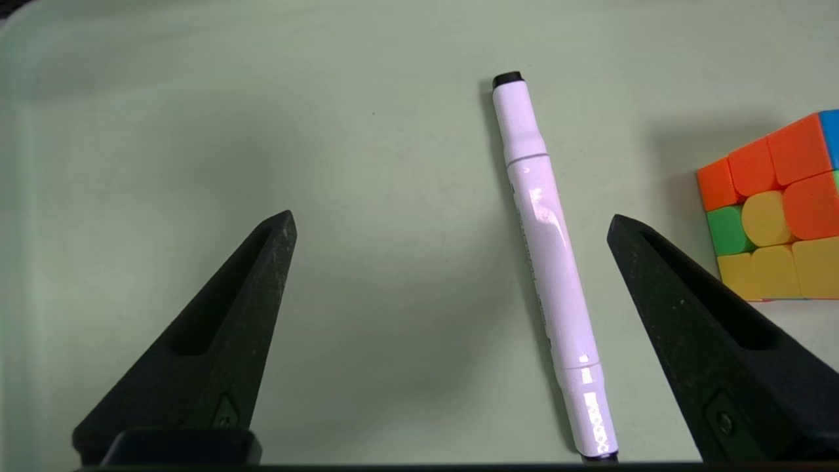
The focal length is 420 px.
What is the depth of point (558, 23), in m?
0.187
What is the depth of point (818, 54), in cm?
18.4
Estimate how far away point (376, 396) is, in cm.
16.5
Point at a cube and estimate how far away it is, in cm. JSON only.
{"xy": [780, 202], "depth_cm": 13.8}
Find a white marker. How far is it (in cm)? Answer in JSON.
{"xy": [547, 261], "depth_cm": 15.8}
